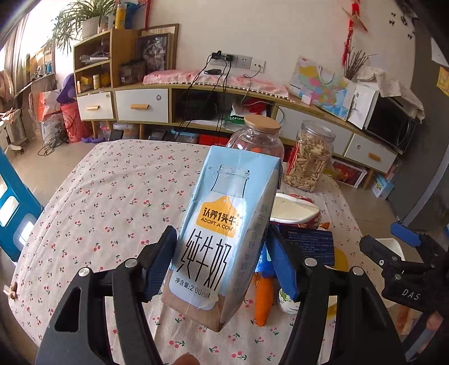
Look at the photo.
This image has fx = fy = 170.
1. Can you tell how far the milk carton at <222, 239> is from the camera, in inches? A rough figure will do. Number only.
4
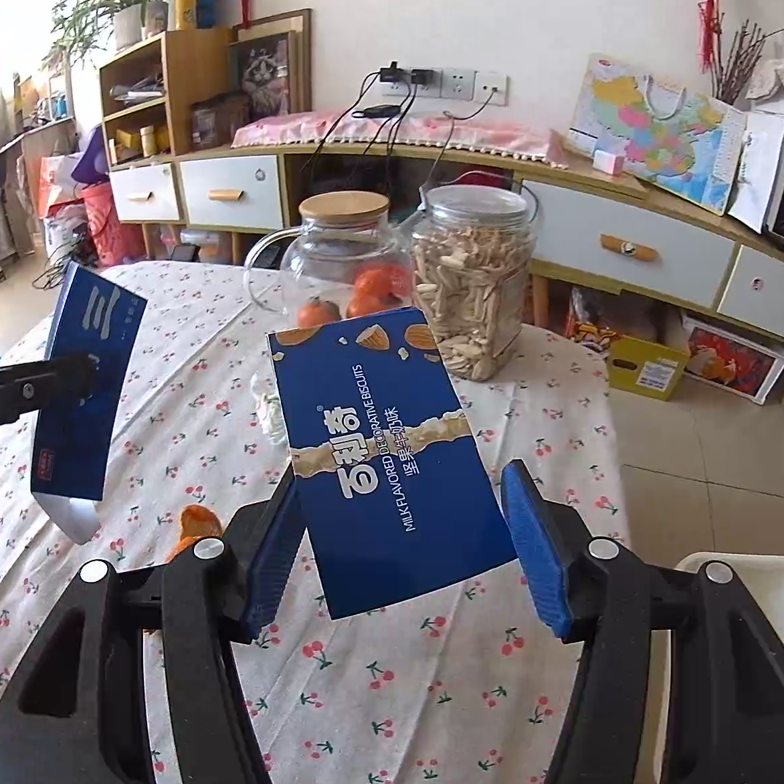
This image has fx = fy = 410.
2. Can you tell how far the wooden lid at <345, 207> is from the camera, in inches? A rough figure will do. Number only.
14
